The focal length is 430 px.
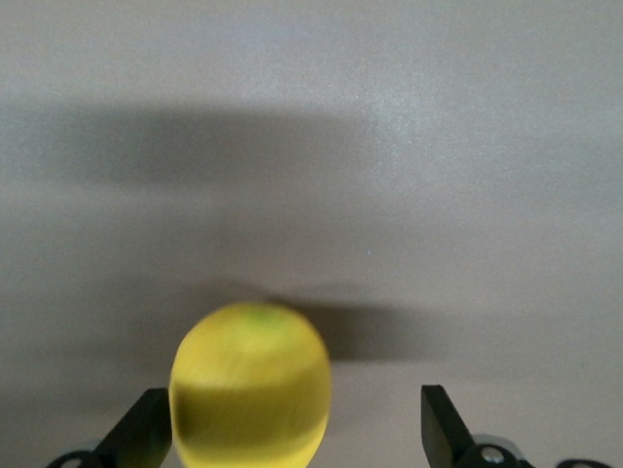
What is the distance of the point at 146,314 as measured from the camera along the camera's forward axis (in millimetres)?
193

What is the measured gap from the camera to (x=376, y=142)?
7.07 inches

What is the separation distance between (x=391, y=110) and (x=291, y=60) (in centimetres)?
4.6

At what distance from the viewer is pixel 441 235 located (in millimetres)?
189

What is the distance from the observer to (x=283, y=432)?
0.140 metres

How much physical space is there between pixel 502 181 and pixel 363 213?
63mm

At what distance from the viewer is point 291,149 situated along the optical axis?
0.179 metres

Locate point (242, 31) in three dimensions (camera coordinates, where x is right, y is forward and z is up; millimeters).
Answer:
(-27, 169, 80)

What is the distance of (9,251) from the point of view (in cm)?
18.5

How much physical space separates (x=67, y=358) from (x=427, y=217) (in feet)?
0.573

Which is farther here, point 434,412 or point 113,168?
point 113,168

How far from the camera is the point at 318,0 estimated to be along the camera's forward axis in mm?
167

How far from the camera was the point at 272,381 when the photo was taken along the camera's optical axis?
0.139 meters

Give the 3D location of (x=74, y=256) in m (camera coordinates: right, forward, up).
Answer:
(-0.102, 0.187, -0.010)

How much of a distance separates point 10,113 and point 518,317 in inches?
9.33

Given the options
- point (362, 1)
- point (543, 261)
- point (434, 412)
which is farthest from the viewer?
point (543, 261)

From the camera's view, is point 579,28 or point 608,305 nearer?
point 579,28

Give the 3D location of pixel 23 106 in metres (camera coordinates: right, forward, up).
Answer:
(-0.115, 0.173, 0.051)

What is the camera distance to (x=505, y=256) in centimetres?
19.1

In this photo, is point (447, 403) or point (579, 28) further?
point (579, 28)

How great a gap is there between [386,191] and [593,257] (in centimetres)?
10.3

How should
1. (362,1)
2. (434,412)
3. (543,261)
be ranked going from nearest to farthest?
(434,412) < (362,1) < (543,261)

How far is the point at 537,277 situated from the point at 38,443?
0.249 meters
